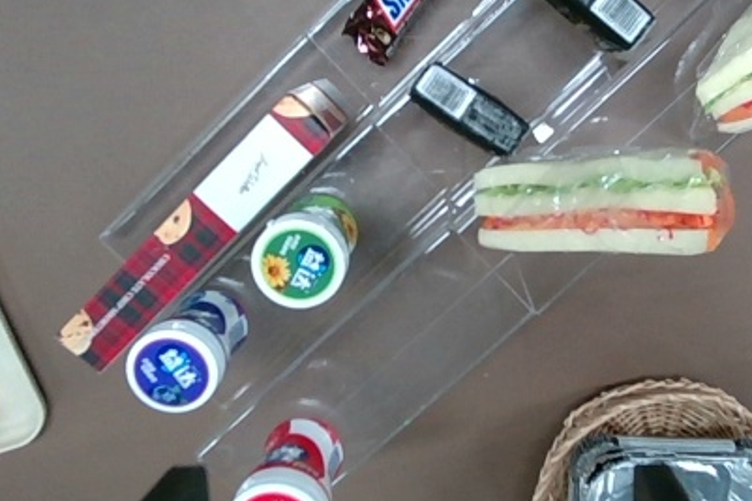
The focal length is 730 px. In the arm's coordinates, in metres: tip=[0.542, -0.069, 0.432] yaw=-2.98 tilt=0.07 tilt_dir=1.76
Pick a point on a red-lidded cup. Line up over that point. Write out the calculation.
Red-lidded cup: at (282, 494)
Going straight down, the gripper lands at: (462, 181)
Offset right in the image ≈ -0.097 m
Offset up in the image ≈ -0.136 m
Image right, in the arm's axes = (cos(yaw), sin(yaw)) = (cos(-2.98), sin(-2.98)) = (-0.987, -0.161)
Image up, in the arm's axes = (-sin(yaw), cos(yaw)) = (0.161, -0.987)
Move = offset right × image right + offset up × image up = -0.097 × (-0.987, -0.161) + (-0.136) × (0.161, -0.987) = (0.074, 0.150) m
Goal = tip + move = (0.542, -0.069) + (0.074, 0.150) = (0.616, 0.081) m
Distance to move = √(0.074² + 0.150²) = 0.167 m
Lined up already (within 0.02 m)? 0.167 ≥ 0.02, so no
